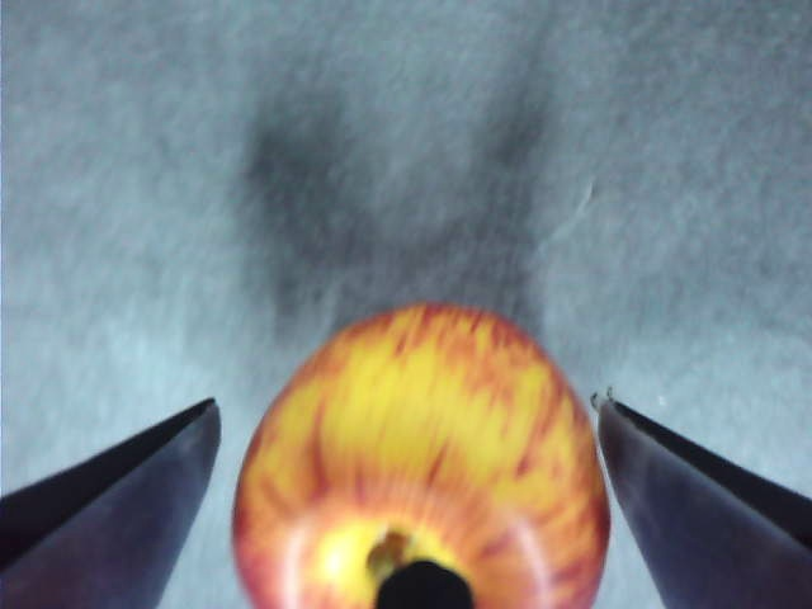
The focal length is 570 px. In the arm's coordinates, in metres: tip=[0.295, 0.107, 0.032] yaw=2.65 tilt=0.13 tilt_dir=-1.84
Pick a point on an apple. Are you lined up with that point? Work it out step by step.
Apple: pixel (419, 457)
Spot straight below the gripper: (415, 413)
Gap right in the picture ≈ 0.002 m
Gap up in the picture ≈ 0.011 m, ignoring height (the point only appears below the landing spot because of the viewpoint)
Picture right, in the arm's axes = (cos(yaw), sin(yaw)) = (cos(2.65), sin(2.65)) = (-0.882, 0.472)
Picture up, in the arm's axes = (-sin(yaw), cos(yaw)) = (-0.472, -0.882)
Move = gap right * picture right + gap up * picture up = 0.002 * (-0.882, 0.472) + 0.011 * (-0.472, -0.882) = (-0.007, -0.009) m
New position = tip + move = (0.295, 0.107) + (-0.007, -0.009) = (0.288, 0.098) m
Length of the move = sqrt((-0.007)^2 + (-0.009)^2) = 0.011 m
Lined up (within 0.02 m)? 0.011 < 0.02, so yes
